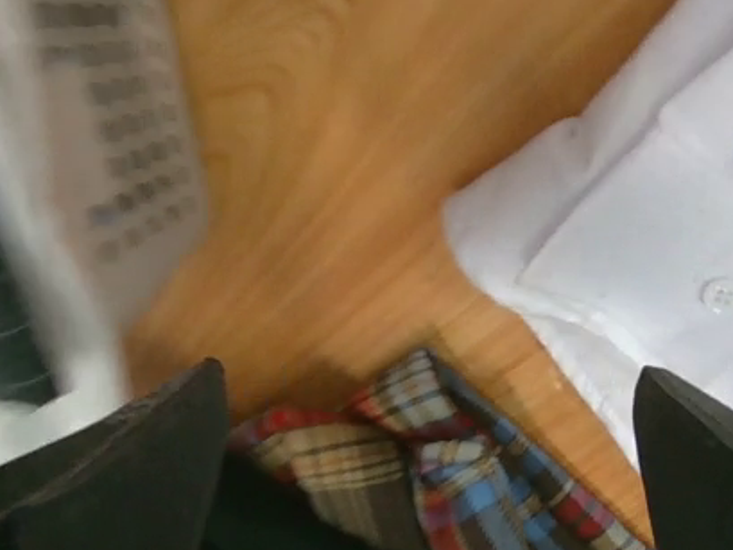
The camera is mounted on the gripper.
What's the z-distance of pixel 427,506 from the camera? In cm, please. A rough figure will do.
26 centimeters.
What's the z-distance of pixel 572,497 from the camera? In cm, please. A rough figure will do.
26 centimeters.
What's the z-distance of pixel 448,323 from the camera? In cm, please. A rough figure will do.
27 centimeters.
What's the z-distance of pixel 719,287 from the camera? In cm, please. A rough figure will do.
21 centimeters.
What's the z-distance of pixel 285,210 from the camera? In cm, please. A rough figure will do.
29 centimeters.
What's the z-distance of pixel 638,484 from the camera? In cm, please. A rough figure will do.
26 centimeters.
